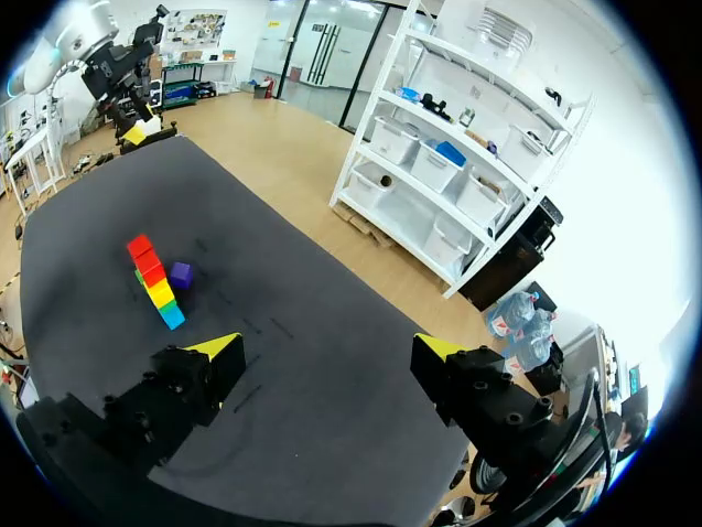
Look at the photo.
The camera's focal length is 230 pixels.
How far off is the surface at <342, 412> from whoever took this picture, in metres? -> Approximately 0.3 m.
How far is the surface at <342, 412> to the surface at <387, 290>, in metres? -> Approximately 1.1 m.
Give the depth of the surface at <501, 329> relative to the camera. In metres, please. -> Approximately 1.4 m.
